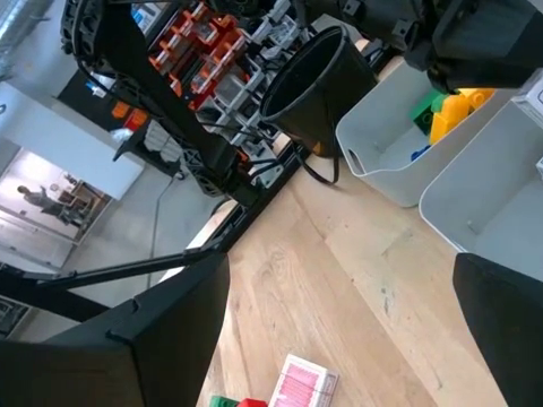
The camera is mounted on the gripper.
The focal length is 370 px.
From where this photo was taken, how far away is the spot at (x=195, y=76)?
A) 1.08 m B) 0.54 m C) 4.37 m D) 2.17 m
D
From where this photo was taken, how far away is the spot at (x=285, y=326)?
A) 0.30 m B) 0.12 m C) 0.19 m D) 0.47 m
D
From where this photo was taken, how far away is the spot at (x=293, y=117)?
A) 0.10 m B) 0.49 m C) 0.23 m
B
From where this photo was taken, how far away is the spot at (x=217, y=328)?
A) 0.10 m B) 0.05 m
A
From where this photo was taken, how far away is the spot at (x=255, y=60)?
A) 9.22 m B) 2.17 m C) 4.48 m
B
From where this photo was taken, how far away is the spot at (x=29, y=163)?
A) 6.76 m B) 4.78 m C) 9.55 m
B
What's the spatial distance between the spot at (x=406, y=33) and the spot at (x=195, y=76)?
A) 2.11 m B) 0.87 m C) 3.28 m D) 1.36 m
A
